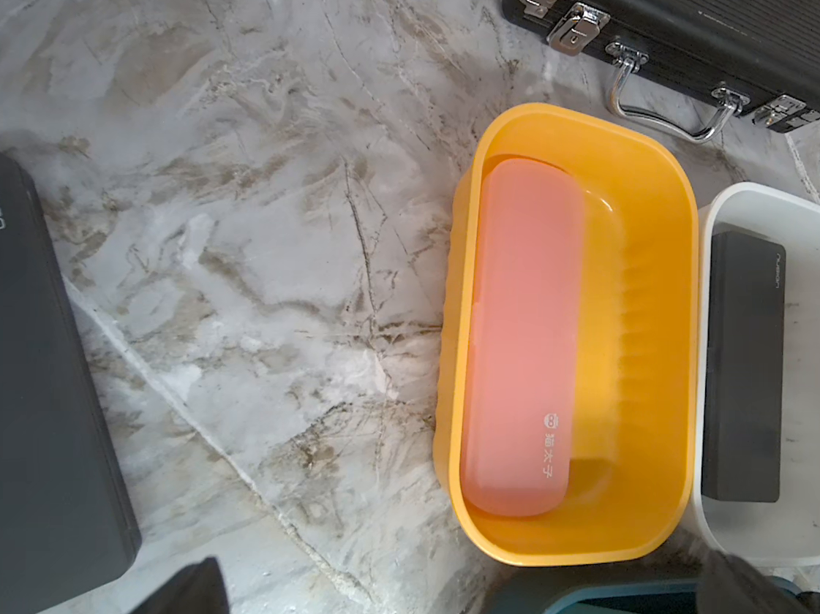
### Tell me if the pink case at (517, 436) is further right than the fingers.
yep

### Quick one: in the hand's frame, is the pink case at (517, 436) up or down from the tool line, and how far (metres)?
0.119 metres down

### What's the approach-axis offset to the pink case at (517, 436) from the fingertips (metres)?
0.178 metres

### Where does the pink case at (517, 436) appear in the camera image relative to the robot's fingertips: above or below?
above

